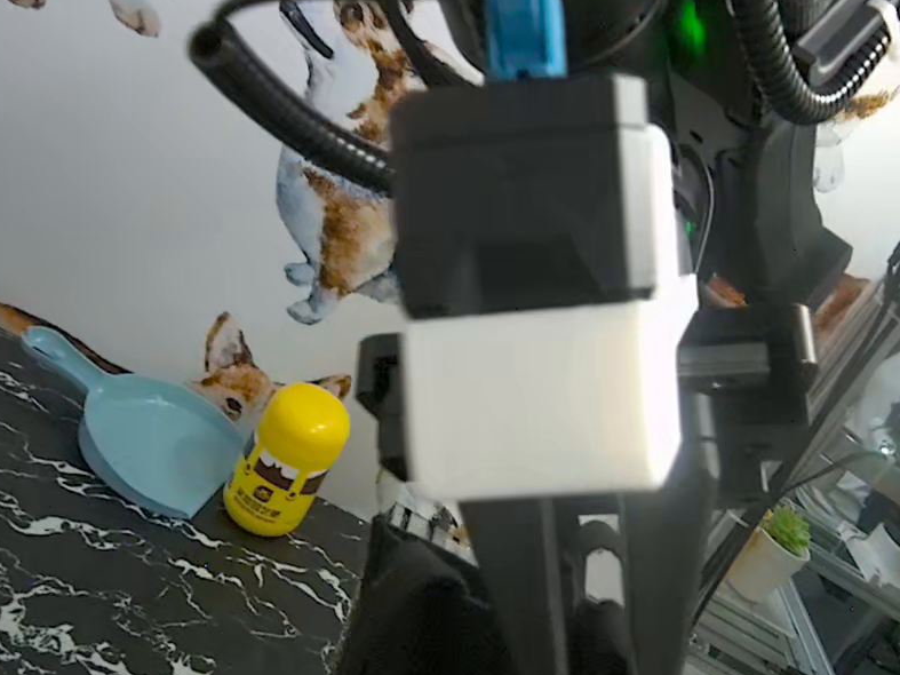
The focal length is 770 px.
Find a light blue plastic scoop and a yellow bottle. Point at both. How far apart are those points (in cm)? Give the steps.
Light blue plastic scoop: at (158, 438), depth ≈ 68.5 cm
Yellow bottle: at (295, 443), depth ≈ 63.8 cm
Difference in the image plane ≈ 13.9 cm
Depth difference = 68.5 - 63.8 = 4.7 cm
Straight-line distance = √(difference in the image plane² + depth difference²) = √(13.9² + 4.7²) = 14.7 cm
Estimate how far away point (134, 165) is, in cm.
70.8
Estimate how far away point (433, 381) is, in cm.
8.1
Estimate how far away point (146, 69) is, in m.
0.68
